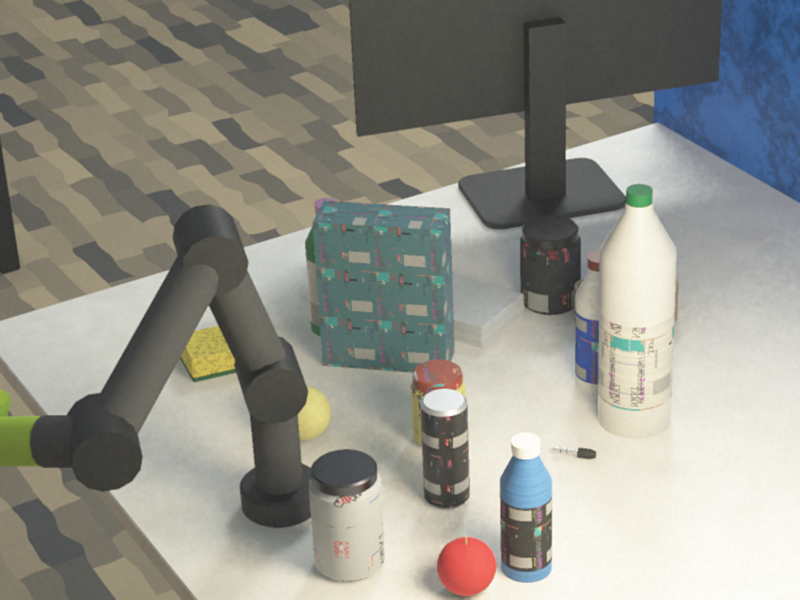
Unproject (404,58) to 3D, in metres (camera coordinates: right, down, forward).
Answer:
(0.006, -0.337, 2.752)

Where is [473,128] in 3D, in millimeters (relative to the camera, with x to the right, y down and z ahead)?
(172, -402, 4621)

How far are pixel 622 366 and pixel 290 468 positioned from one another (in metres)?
0.411

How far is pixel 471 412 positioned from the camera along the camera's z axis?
7.948 ft

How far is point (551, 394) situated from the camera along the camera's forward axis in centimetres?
245.1

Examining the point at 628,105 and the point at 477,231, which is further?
the point at 628,105

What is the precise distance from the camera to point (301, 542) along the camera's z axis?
2207 mm

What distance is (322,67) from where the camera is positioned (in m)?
4.972

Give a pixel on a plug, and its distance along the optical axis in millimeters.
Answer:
(579, 452), 2320 millimeters

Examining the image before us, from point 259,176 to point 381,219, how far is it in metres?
2.050

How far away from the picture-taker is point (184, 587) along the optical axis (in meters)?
2.148

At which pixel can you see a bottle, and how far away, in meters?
(526, 513), 2.081 meters

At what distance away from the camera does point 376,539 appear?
2126mm

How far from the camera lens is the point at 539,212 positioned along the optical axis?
2.855m

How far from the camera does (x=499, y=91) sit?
2817 mm

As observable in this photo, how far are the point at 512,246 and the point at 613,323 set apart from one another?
0.516 m

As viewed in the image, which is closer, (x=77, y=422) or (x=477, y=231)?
(x=77, y=422)

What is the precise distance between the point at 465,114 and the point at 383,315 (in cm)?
46.3

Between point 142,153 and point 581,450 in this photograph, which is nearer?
point 581,450
